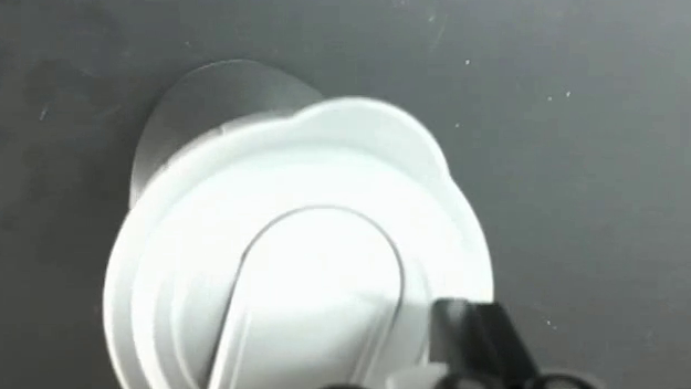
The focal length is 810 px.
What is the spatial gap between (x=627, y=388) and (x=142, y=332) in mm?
382

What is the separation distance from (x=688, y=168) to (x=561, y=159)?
7.5 cm

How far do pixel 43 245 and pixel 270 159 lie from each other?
264mm

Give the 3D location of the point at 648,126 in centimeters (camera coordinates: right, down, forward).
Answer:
(16.3, -3.6, 44.6)

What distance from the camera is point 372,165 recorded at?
174mm

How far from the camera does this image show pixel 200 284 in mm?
173

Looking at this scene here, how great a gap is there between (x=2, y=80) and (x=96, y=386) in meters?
0.160

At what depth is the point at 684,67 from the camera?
44.3 cm

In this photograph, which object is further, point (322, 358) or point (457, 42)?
point (457, 42)

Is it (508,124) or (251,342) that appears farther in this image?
(508,124)

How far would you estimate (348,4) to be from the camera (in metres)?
0.403

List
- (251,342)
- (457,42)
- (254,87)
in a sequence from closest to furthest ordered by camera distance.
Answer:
(251,342), (254,87), (457,42)

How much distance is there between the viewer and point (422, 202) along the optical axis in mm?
176

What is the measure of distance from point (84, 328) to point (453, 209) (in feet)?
0.942

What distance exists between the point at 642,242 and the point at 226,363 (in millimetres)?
348

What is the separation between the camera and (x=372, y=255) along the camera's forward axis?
17.6 cm

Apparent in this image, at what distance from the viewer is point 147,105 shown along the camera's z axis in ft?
1.292

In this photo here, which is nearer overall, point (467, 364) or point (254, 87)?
point (467, 364)

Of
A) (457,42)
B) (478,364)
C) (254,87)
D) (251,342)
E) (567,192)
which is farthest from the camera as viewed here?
(567,192)

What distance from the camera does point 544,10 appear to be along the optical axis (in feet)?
1.386

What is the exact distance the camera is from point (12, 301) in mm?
399

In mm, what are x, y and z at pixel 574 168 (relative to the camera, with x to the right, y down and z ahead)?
(123, -13, 442)

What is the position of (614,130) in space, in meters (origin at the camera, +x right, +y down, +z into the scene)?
(0.143, -0.033, 0.442)
